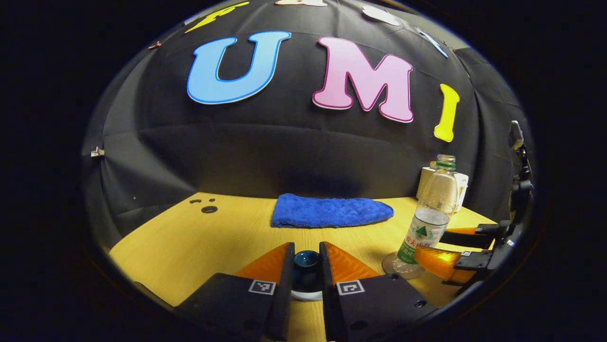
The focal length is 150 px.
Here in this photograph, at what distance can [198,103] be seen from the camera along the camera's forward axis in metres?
0.319

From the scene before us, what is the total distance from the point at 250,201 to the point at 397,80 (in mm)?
688

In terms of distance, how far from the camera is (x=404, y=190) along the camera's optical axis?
513mm

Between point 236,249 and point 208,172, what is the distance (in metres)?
0.324

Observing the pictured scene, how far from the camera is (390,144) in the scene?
42.1cm

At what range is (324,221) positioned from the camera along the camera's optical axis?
36.3cm

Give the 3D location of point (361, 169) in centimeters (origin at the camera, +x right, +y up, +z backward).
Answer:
(18.3, 1.7, -45.7)

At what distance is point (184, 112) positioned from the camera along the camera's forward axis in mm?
320

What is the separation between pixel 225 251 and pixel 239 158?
0.298 m

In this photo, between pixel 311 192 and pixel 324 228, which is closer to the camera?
pixel 324 228

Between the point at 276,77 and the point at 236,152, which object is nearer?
the point at 276,77

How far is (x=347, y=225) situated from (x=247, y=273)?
327mm

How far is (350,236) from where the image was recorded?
0.319 metres

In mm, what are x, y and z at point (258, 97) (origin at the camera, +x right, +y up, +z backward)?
(-121, 232, -343)

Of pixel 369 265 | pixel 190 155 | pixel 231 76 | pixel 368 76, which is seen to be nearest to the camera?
pixel 369 265

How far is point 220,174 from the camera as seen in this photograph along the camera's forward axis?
0.450m

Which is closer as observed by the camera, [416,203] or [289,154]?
[289,154]

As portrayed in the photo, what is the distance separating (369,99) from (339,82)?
3.99 inches

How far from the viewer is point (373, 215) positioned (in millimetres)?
369

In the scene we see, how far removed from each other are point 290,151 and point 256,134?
110 millimetres

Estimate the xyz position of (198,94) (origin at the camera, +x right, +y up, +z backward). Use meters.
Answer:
(-0.294, 0.255, -0.291)

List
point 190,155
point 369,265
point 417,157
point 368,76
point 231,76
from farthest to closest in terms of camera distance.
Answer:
point 417,157 → point 190,155 → point 368,76 → point 231,76 → point 369,265

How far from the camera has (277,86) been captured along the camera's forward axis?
1.102 ft
